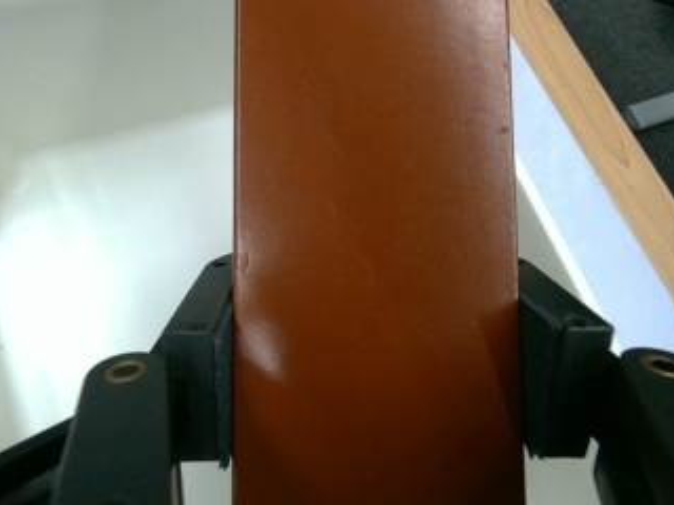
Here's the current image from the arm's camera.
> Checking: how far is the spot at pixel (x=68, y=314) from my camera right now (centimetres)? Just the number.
18.6
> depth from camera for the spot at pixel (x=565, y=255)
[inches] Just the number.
5.8
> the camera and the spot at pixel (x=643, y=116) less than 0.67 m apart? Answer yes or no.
No
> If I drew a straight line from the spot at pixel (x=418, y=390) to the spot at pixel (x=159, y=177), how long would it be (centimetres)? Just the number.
17.3
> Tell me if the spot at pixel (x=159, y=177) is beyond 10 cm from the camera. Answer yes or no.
Yes
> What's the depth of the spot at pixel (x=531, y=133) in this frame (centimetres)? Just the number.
26.8
